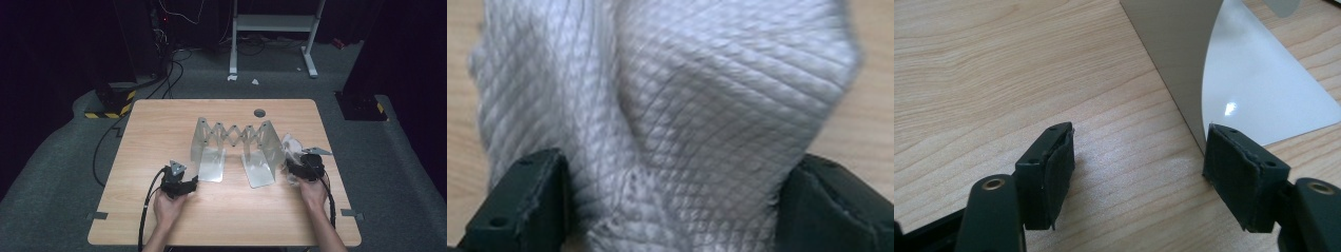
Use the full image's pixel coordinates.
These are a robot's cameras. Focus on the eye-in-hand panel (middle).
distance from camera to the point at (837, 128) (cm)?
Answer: 14.2 cm
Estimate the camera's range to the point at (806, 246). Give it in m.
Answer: 0.084 m
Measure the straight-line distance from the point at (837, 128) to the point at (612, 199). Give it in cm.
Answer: 8.5 cm
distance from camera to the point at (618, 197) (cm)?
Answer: 8.5 cm
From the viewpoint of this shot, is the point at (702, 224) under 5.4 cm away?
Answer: no
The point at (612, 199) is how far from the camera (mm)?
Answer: 85 mm
